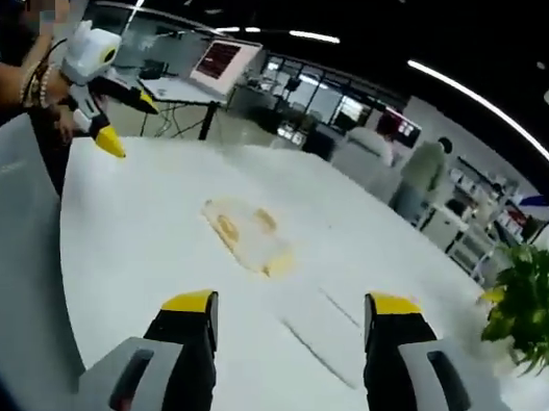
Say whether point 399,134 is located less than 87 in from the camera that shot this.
No.
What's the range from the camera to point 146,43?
3895 mm or so.
